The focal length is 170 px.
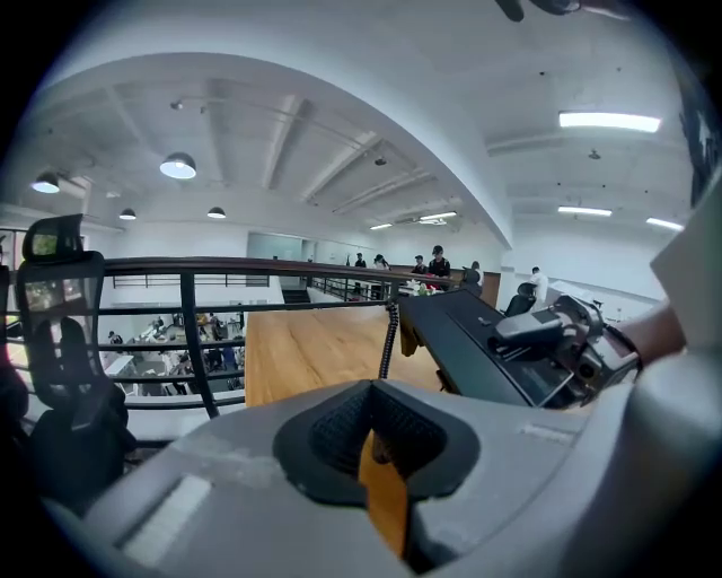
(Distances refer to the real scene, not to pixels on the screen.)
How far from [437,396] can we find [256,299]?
5234mm

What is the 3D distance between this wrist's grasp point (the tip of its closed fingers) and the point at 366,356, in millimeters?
336

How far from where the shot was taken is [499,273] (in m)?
3.934

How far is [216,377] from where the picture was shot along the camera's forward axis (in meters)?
0.641

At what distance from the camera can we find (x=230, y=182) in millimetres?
3863

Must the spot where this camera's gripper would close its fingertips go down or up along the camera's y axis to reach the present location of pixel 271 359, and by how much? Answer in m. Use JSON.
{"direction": "down", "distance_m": 0.100}

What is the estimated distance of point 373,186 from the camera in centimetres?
425.2

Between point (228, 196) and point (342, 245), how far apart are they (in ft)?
13.422

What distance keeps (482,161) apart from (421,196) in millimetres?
2216

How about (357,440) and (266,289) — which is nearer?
(357,440)

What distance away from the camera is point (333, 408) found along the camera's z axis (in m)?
0.070

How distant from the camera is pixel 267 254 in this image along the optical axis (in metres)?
5.181

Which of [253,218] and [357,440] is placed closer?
[357,440]

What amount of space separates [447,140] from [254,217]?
5466 millimetres

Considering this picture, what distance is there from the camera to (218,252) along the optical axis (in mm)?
4231

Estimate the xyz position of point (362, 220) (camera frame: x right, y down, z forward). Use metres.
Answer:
(-0.053, -2.715, 6.221)

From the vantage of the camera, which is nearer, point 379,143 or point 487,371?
point 487,371

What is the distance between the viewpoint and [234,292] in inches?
167.52

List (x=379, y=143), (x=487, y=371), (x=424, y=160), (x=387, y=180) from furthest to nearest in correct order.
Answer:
1. (x=387, y=180)
2. (x=379, y=143)
3. (x=424, y=160)
4. (x=487, y=371)

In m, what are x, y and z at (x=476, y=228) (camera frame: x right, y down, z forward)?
(3.310, -1.866, 4.336)

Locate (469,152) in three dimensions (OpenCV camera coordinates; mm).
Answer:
(1509, -1987, 1805)

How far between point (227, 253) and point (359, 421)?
20.280 ft

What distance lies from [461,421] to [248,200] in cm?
638.4

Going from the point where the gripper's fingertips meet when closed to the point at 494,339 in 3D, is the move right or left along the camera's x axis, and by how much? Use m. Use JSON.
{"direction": "right", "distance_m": 0.127}

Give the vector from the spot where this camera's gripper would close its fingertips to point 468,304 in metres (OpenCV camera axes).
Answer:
(0.134, -0.037, 0.102)

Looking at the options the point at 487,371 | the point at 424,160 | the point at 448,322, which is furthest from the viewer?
the point at 424,160

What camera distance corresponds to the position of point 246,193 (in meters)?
4.286
